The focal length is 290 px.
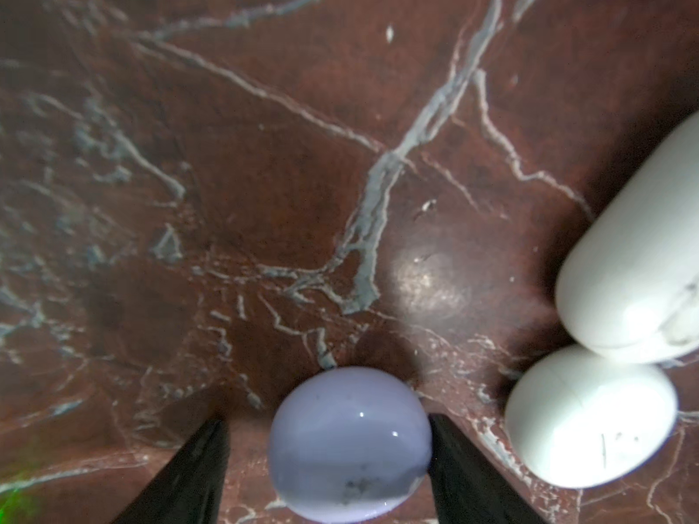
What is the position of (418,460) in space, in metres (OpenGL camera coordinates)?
(0.018, -0.050, -0.082)

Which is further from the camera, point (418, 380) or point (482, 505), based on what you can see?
point (418, 380)

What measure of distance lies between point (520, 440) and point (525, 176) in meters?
0.077

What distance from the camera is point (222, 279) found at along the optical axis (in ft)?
0.242

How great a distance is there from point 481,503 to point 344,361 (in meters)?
0.044

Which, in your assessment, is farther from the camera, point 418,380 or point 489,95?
point 418,380

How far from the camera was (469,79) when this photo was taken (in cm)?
6.7

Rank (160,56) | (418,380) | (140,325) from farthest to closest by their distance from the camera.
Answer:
1. (418,380)
2. (140,325)
3. (160,56)

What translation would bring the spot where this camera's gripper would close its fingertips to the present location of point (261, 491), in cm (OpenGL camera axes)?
(-2.5, -3.1, -1.3)

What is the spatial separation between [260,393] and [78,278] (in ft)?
0.187

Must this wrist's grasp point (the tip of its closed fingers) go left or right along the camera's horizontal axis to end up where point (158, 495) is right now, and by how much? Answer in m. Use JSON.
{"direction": "left", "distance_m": 0.033}

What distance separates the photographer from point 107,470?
3.58 inches

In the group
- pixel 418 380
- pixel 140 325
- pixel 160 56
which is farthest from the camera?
pixel 418 380

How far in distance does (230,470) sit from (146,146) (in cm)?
10.2

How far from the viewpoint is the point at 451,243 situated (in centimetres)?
8.2

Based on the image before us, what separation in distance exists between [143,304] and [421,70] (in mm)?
85

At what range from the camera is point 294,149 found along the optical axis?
0.065 m

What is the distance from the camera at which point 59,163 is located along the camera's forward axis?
5.7 cm

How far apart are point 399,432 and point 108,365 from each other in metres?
0.082

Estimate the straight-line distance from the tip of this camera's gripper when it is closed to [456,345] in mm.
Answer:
49

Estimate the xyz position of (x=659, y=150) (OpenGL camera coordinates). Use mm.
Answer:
(73, 25, -76)

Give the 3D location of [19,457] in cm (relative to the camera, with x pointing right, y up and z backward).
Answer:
(-10.2, -5.7, -8.3)

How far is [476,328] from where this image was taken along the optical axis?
0.315ft

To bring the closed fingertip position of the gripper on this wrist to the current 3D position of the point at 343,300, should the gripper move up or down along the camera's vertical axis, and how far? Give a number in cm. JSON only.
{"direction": "up", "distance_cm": 4.0}

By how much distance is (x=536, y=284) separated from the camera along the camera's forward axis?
9.3 cm

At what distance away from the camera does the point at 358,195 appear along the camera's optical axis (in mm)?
72

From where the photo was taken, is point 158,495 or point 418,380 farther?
point 418,380
